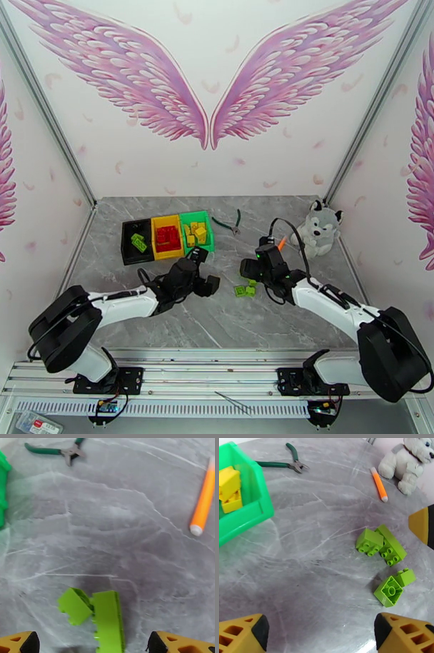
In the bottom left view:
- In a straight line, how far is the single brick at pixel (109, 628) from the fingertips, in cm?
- 5.4 cm
